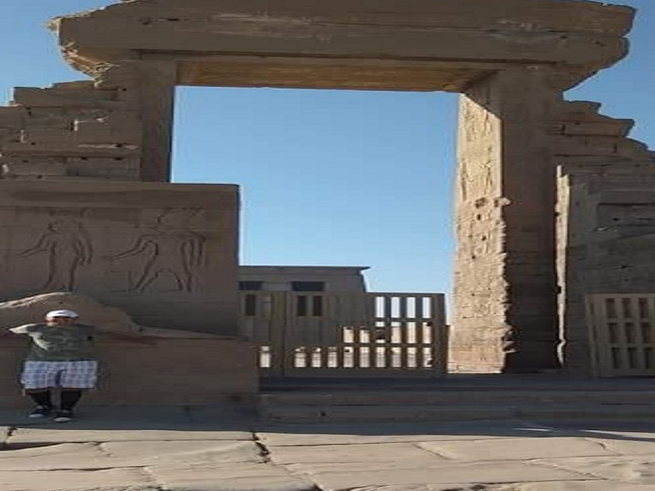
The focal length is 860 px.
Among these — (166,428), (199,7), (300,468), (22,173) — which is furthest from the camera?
(199,7)

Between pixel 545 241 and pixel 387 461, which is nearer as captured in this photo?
pixel 387 461

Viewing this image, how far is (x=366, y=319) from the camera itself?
440 inches

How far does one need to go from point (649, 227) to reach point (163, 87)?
7666mm

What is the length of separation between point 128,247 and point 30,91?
13.4 ft

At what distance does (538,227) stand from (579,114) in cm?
205

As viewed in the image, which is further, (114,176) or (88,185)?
(114,176)

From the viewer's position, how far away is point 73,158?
450 inches

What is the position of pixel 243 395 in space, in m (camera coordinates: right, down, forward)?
(-0.83, 1.47, 8.42)

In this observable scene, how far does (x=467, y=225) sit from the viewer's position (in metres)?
15.5

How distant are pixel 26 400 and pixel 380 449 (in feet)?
12.6

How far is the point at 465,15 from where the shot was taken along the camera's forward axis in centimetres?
1395

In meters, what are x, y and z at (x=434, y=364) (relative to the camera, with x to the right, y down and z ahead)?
(1.37, 1.53, 11.17)

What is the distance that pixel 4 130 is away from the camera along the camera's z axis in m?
11.8

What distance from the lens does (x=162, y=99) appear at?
13.1 meters

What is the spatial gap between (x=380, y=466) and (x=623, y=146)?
426 inches

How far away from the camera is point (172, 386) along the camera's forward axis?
8348 millimetres

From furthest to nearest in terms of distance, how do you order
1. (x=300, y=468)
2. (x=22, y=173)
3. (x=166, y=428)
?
(x=22, y=173), (x=166, y=428), (x=300, y=468)

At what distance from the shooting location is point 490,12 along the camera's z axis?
1402 cm

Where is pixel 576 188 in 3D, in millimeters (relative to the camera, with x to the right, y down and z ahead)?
(3854, -892, 13697)

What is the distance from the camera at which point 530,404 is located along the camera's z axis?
8.23 meters

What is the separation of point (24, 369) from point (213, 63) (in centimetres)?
748

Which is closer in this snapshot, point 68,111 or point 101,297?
point 101,297
